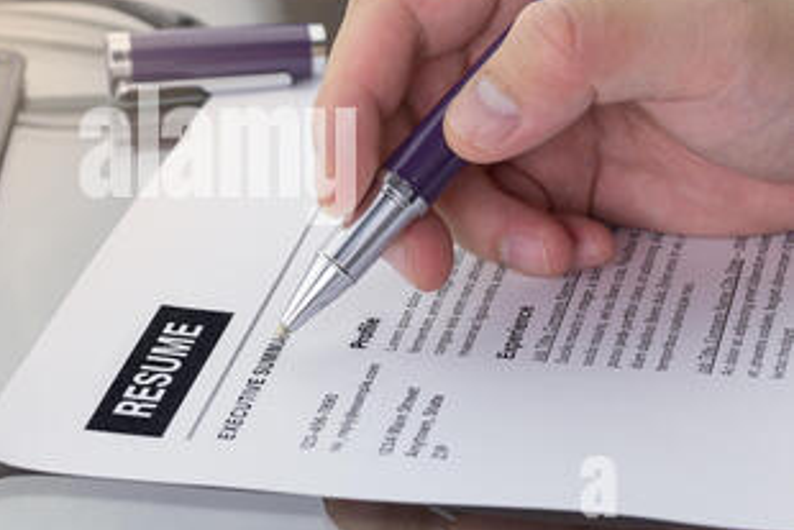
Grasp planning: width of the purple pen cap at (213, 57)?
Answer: 0.6 inches
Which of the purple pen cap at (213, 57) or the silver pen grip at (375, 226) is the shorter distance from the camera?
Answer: The silver pen grip
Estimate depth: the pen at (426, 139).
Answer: 22.0 inches
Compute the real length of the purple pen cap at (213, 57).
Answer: 2.0 inches
